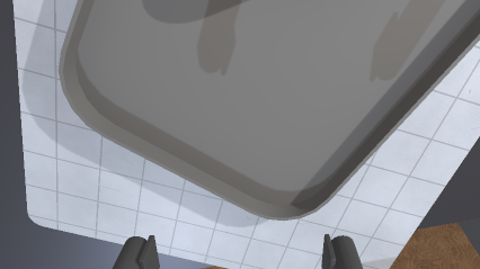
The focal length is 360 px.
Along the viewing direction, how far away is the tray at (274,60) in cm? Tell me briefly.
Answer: 20.0 centimeters or so.
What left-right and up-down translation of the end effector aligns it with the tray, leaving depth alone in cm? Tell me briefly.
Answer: Roughly 1.8 centimeters to the right and 7.4 centimeters up.
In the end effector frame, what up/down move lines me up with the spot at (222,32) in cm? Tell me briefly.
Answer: Just 8.9 centimeters up.
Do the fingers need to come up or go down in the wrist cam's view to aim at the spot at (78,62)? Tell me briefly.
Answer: Direction: up.
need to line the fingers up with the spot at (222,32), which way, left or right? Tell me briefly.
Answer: Left!
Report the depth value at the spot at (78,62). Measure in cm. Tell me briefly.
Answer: Approximately 20.4 centimeters.
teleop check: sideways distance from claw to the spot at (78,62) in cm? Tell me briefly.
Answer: Something like 9.3 centimeters to the left.
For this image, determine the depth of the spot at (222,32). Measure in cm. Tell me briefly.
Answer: Around 19.3 centimeters.
